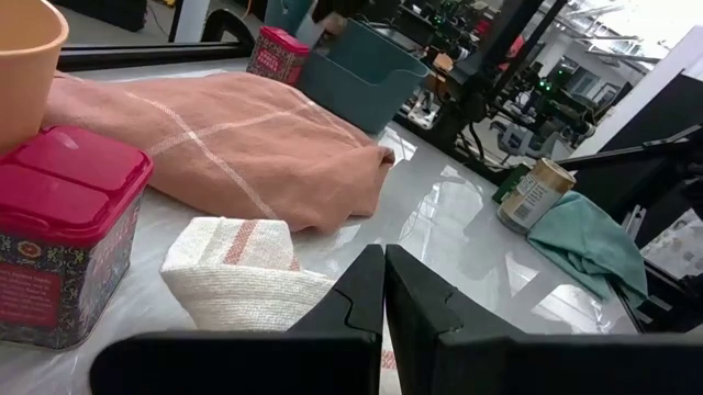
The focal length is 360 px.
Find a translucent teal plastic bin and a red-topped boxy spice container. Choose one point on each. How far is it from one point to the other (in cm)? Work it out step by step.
Translucent teal plastic bin: at (359, 81), depth ≈ 46.5 cm
Red-topped boxy spice container: at (74, 175), depth ≈ 14.4 cm
Offset in the image plane ≈ 19.0 cm
Depth offset = 46.5 - 14.4 = 32.1 cm
Distance = sqrt(offset in the image plane^2 + depth offset^2) = sqrt(19.0^2 + 32.1^2) = 37.3 cm
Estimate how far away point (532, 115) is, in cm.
192.9
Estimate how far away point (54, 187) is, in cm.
13.5
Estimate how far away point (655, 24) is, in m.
3.658
